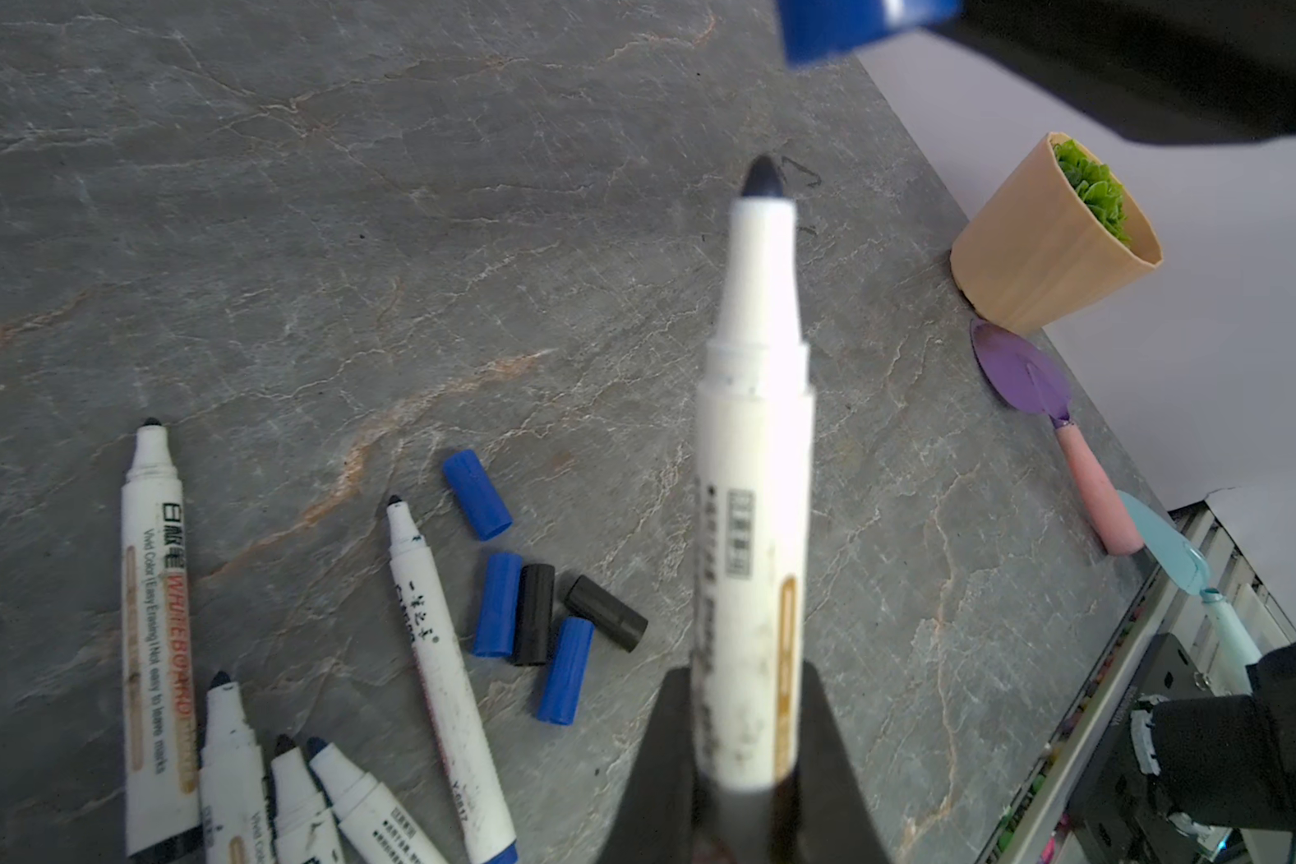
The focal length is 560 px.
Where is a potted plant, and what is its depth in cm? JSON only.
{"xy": [1059, 241], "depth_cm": 43.2}
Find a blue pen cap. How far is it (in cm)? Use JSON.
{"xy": [490, 519], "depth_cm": 22.1}
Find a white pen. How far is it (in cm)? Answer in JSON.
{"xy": [742, 388], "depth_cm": 5.6}
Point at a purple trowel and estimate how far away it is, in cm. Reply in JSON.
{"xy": [1026, 378], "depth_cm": 46.4}
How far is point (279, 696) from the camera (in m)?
0.177
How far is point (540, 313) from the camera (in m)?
0.287
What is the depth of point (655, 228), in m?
0.358
